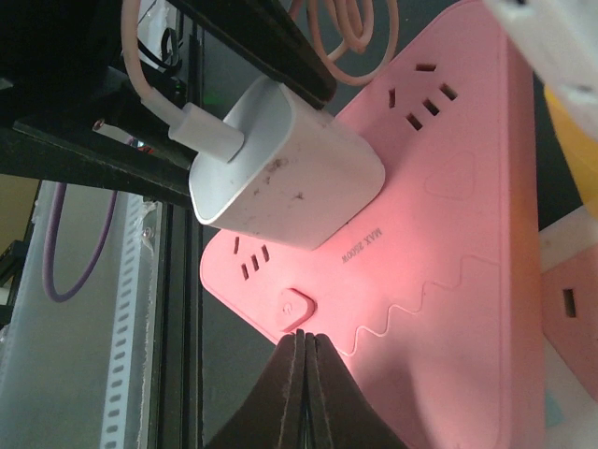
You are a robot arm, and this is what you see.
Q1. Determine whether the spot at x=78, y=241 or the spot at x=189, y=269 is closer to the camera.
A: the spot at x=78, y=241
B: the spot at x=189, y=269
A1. B

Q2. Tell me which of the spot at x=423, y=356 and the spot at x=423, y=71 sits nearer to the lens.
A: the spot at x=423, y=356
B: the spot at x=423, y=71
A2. A

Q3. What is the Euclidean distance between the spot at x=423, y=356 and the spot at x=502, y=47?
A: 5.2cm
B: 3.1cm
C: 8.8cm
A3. C

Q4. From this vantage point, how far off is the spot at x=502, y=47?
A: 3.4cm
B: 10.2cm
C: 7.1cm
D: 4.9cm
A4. B

